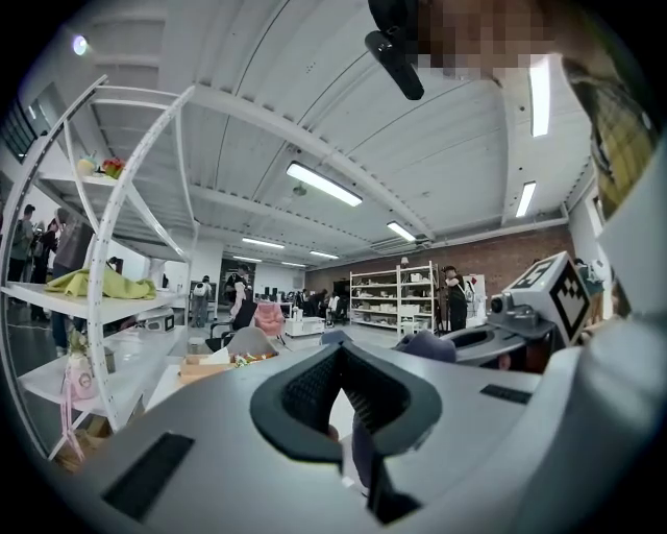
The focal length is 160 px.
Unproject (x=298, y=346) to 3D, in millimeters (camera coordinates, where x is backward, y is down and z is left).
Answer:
(-3063, 1695, 812)

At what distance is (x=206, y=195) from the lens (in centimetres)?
227.8

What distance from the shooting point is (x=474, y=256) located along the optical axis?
348.2 cm

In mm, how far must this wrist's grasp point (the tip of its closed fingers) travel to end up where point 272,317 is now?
3716

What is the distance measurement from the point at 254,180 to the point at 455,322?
449.6cm

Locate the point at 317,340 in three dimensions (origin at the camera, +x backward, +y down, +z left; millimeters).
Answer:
(-3591, 1794, 477)

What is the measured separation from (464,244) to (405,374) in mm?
5208

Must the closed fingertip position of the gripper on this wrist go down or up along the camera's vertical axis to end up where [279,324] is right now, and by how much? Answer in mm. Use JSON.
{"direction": "down", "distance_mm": 1242}

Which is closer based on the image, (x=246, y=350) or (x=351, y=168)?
(x=246, y=350)

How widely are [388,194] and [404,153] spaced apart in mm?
819

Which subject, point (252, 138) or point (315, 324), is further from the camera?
point (315, 324)

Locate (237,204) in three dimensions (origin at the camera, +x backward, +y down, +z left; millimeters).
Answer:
(-2671, -1218, 1964)

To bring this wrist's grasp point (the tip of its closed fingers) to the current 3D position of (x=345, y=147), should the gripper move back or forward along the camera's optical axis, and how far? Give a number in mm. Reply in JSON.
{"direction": "forward", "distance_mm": 1625}

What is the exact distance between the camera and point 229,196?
2.554 meters

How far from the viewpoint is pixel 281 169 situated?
2110 mm

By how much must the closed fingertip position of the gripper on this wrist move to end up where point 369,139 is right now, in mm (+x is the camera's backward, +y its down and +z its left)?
(-1474, -1608, -386)

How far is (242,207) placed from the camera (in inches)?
107.84

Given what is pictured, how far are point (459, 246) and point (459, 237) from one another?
300mm

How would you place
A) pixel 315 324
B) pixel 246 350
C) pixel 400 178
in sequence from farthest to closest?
1. pixel 315 324
2. pixel 400 178
3. pixel 246 350

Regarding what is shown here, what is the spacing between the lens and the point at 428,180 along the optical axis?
216.1cm

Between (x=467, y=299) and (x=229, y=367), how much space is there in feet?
11.702

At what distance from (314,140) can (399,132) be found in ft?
3.295

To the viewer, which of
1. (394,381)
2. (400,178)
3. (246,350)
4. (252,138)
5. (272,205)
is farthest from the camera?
(272,205)

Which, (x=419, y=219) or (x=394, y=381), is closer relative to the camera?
(x=394, y=381)

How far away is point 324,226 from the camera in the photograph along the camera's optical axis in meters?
4.061

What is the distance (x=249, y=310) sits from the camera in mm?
1928

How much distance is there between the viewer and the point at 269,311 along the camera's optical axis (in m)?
3.408
